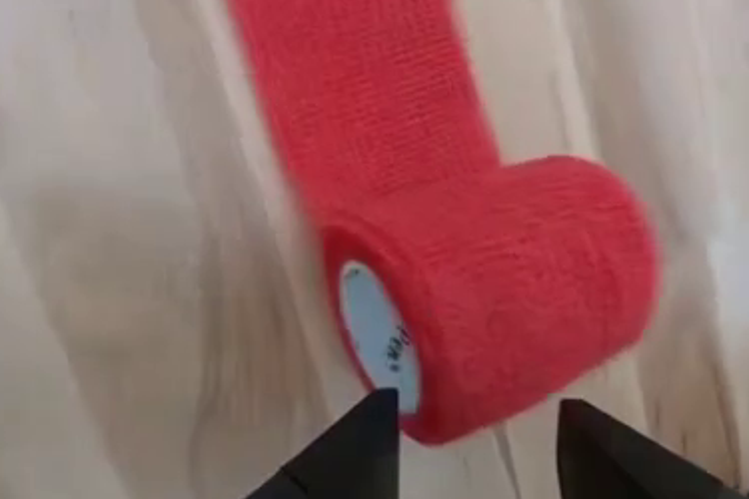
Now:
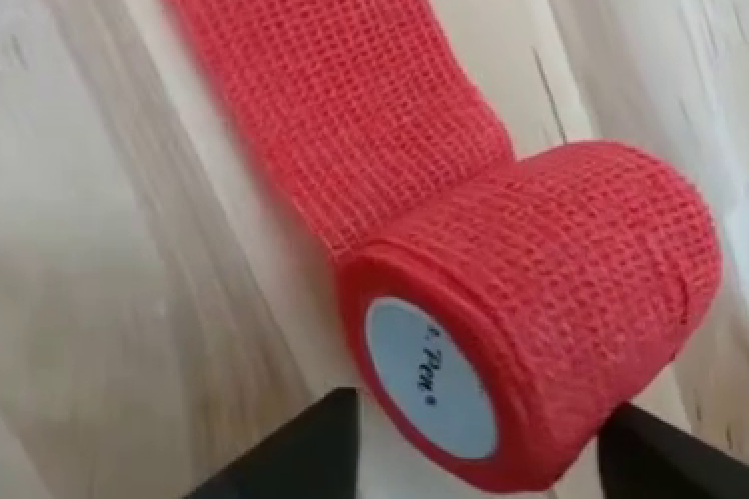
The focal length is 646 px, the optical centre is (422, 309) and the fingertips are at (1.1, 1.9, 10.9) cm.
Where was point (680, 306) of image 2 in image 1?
[611, 310]
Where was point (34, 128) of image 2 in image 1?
[105, 94]
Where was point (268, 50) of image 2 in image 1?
[301, 50]
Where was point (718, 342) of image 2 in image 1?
[685, 354]
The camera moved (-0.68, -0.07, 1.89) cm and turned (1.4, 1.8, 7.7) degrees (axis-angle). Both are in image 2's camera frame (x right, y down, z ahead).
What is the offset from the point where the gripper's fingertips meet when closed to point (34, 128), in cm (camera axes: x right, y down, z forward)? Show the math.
Match in image 1: (105, 94)
Lens distortion: small
With the camera's turn undone = (105, 94) rotated by (-1.4, -1.8, -7.7) degrees = (56, 154)
Parallax in y = 154 − 128 = 26 px
Pixels from centre = 154 − 309 = -155 px
Depth = (focal length × move down − pixels from centre × move ahead) / parallax = (646 × (-0.07) − (-155) × 1.89) / 26 = (-45.22 − (-292.95)) / 26 = 247.73 / 26 = 9.5 cm
Right of the camera = (x − centre x) × depth / focal length = (34 − 422) × 9.5 / 646 = -5.7 cm
Down from the camera = (y − centre y) × depth / focal length = (128 − 309) × 9.5 / 646 = -2.7 cm
From the fingertips = (right, down, depth) − fingertips = (-5.7, -2.7, 9.5) − (1.1, 1.9, 10.9) = (-6.8, -4.6, -1.4) cm
Would the fingertips close on that exact spot? no
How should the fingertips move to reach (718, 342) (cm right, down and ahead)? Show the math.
Match in image 1: (685, 354)
Lens distortion: small
With the camera's turn undone = (685, 354) rotated by (-1.4, -1.8, -7.7) degrees = (667, 335)
Parallax in x = 667 − 718 = -51 px
Pixels from centre = 667 − 422 = 245 px
Depth = (focal length × move right − pixels from centre × move ahead) / parallax = (646 × (-0.68) − 245 × 1.89) / (-51) = (-439.28 − 463.05) / (-51) = -902.33 / (-51) = 17.7 cm
Right of the camera = (x − centre x) × depth / focal length = (718 − 422) × 17.7 / 646 = 8.1 cm
Down from the camera = (y − centre y) × depth / focal length = (342 − 309) × 17.7 / 646 = 0.9 cm
From the fingertips = (right, down, depth) − fingertips = (8.1, 0.9, 17.7) − (1.1, 1.9, 10.9) = (7.0, -1.0, 6.8) cm
Would the fingertips close on that exact spot? no
